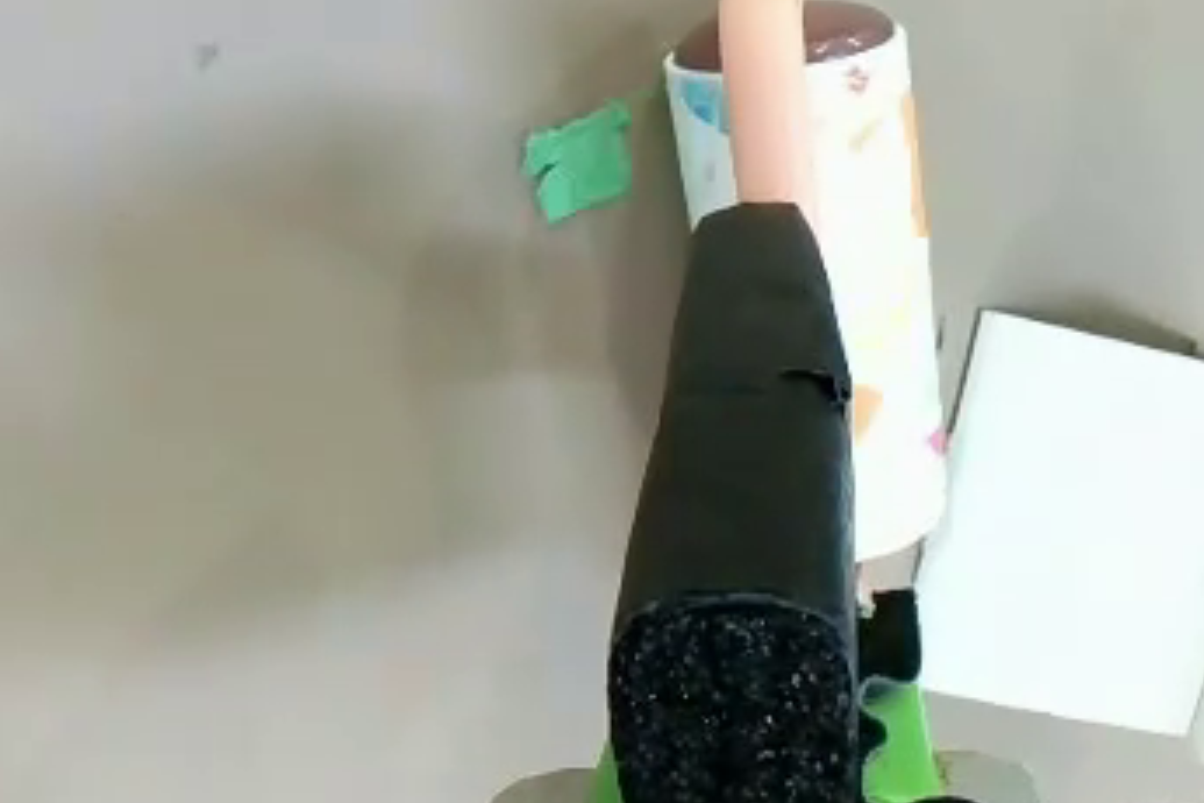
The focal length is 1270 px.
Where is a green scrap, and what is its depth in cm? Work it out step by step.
Pixel: (581, 162)
Edges: (570, 124), (603, 205)
Size in pixels = √((603 - 570)² + (205 - 124)²) = 87 px
True size ≈ 1.7 cm
Distance = focal length × true size / size in pixels = 1270 × 1.7 / 87 = 24.8 cm
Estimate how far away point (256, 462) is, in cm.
20.3
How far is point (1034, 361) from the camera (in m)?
0.32
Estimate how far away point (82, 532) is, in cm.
18.5
